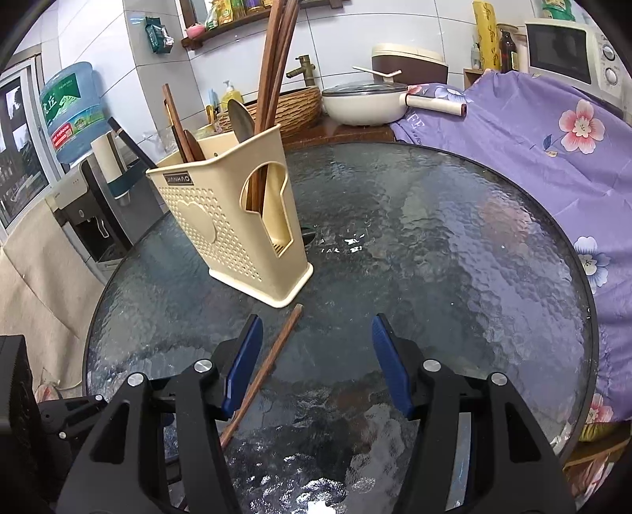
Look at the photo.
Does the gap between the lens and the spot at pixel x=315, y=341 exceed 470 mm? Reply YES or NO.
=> NO
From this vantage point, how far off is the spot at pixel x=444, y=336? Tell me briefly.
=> Around 177 mm.
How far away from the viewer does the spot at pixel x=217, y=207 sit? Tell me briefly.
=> I'd say 163 mm.
